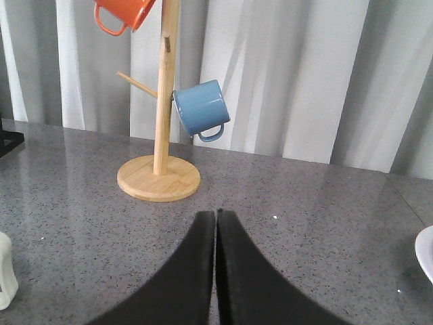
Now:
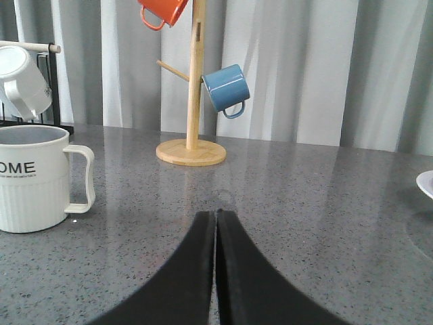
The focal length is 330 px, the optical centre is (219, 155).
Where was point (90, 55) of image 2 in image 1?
[46, 43]
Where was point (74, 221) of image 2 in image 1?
out of view
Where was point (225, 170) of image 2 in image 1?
[196, 208]
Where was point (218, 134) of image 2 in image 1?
[196, 143]
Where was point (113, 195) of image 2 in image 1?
[51, 260]
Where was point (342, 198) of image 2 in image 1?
[329, 260]
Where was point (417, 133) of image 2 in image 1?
[416, 152]
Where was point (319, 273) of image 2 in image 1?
out of view
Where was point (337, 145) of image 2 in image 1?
[327, 162]
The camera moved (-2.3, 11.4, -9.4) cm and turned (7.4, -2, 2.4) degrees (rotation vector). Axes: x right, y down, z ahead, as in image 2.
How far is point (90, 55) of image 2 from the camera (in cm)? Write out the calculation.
Same point in image 1: (46, 43)
Lens distortion: small
With the camera's turn undone = (46, 43) rotated by (-7.4, 2, -2.4) degrees = (62, 97)
Shift in y = 97 - 55 = 42 px
Pixels from centre = 97 - 155 = -58 px
Depth = (focal length · move down - pixels from centre · move ahead) / shift = (330 · 11.4 - (-58) · (-9.4)) / 42 = (3762 - 545.2) / 42 = 3216.8 / 42 = 76.6 cm
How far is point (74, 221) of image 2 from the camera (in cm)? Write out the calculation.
Same point in image 1: out of view, so can't triangulate
Depth ≈ 37.9 cm
